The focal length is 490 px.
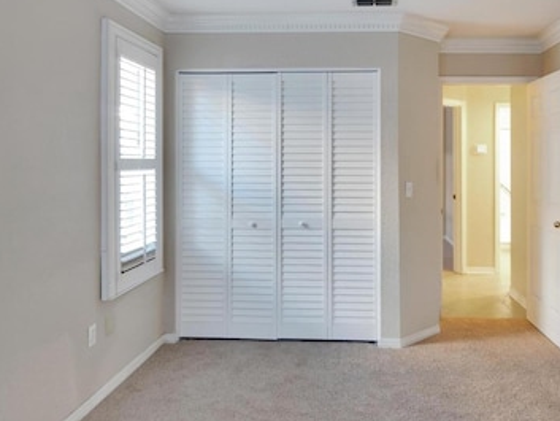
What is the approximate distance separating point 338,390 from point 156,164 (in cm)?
196

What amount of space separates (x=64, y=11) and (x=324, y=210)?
1.96 metres

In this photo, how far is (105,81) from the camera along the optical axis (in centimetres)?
290

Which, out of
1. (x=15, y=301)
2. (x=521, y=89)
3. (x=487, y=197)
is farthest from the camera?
(x=487, y=197)

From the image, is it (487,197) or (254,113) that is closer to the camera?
(254,113)

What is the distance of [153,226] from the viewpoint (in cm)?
349

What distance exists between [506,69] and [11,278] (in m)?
3.68

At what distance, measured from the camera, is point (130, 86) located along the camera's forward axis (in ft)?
10.5

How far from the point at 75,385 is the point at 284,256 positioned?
1.56 meters

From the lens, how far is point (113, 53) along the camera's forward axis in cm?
295

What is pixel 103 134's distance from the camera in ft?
9.53

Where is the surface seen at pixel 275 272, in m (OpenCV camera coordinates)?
(-0.02, 0.46, 3.66)

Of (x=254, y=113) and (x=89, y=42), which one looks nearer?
(x=89, y=42)

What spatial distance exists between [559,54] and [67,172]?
3.40 m

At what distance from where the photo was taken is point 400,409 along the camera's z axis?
259 cm

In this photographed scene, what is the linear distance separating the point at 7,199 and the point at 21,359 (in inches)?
27.5

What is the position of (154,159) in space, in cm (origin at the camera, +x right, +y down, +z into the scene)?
(-84, -35, 352)

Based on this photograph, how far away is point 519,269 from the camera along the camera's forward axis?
439cm

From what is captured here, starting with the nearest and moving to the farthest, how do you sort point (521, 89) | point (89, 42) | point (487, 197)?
point (89, 42) < point (521, 89) < point (487, 197)

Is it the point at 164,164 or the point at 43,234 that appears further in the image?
the point at 164,164

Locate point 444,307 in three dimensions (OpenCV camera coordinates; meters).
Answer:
(1.60, 0.93, 4.51)

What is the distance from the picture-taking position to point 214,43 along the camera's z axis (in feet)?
12.0

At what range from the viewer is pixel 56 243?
2534mm
